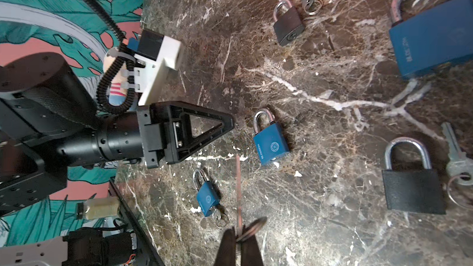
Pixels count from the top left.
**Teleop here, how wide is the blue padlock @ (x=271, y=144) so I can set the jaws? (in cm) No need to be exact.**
4 cm.

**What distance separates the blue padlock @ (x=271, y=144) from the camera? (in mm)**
227 mm.

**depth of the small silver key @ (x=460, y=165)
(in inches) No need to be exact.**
5 in.

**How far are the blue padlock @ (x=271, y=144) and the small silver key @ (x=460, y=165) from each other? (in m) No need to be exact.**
0.14 m.

